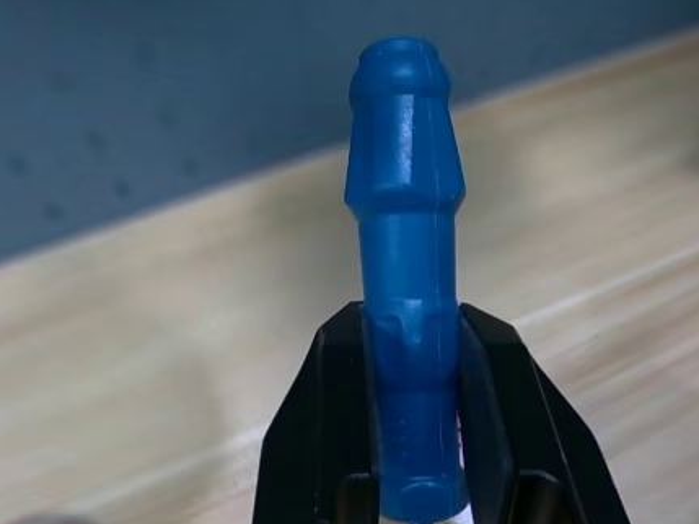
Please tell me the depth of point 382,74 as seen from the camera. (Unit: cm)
12.2

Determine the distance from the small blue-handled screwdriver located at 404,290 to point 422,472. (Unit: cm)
3.5

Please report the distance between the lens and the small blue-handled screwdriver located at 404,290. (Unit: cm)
11.9

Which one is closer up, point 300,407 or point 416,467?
point 300,407

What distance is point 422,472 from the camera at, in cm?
11.8

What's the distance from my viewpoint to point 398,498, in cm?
11.9

